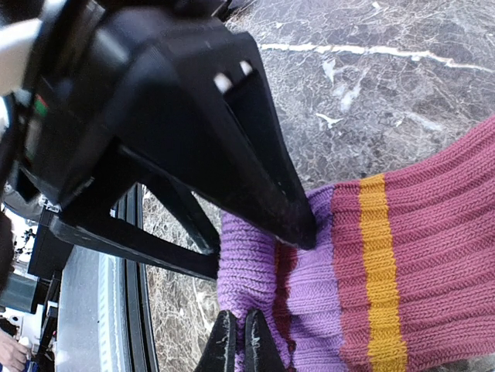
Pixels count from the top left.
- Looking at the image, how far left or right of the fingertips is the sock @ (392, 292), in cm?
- 4.6 centimeters to the right
